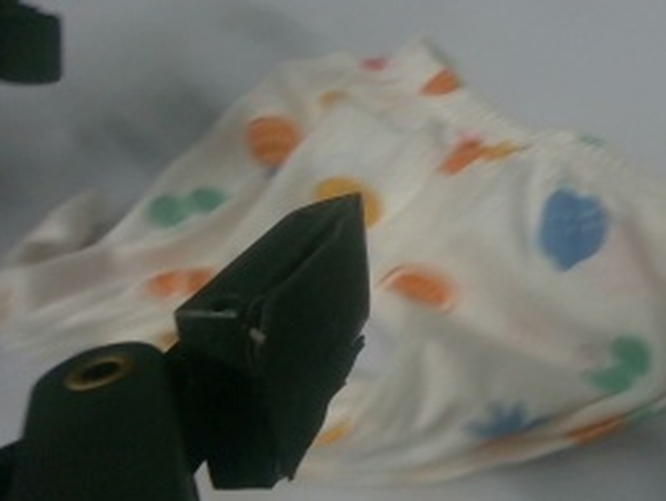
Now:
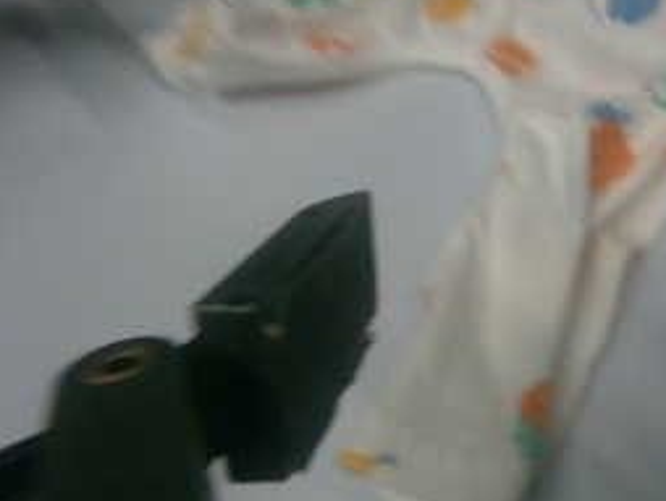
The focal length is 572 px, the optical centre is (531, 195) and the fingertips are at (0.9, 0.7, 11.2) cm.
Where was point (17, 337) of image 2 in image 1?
out of view
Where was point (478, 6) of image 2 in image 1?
[381, 212]
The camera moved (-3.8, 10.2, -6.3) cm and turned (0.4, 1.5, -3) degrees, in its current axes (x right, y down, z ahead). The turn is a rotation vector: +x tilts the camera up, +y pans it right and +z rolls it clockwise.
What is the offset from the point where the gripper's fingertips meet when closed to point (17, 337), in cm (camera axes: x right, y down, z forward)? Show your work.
Same point in image 1: out of view, so can't triangulate
Depth ≈ 20.2 cm
Right of the camera = (x − centre x) × depth ÷ focal length = (17 − 531) × 20.2 ÷ 572 = -18.2 cm
Down from the camera = (y − centre y) × depth ÷ focal length = (337 − 195) × 20.2 ÷ 572 = 5.0 cm
Offset = (right, down, depth) − fingertips = (-18.2, 5.0, 20.2) − (0.9, 0.7, 11.2) = (-19.1, 4.3, 9.0) cm
Is that point where the fingertips would close? no
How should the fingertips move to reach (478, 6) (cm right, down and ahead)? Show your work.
Same point in image 1: (381, 212)
Lens distortion: small
Corrected for the turn = (381, 212) rotated by (-0.4, -1.5, 3) degrees = (364, 208)
Shift in y = 208 − 6 = 202 px
Pixels from centre = 208 − 195 = 13 px
Depth = (focal length × move down − pixels from centre × move ahead) ÷ shift = (572 × 10.2 − 13 × (-6.3)) ÷ 202 = (5834.4 − (-81.9)) ÷ 202 = 5916.3 ÷ 202 = 29.3 cm
Right of the camera = (x − centre x) × depth ÷ focal length = (478 − 531) × 29.3 ÷ 572 = -2.7 cm
Down from the camera = (y − centre y) × depth ÷ focal length = (6 − 195) × 29.3 ÷ 572 = -9.7 cm
Offset = (right, down, depth) − fingertips = (-2.7, -9.7, 29.3) − (0.9, 0.7, 11.2) = (-3.6, -10.4, 18.1) cm
Is that point where the fingertips would close? no
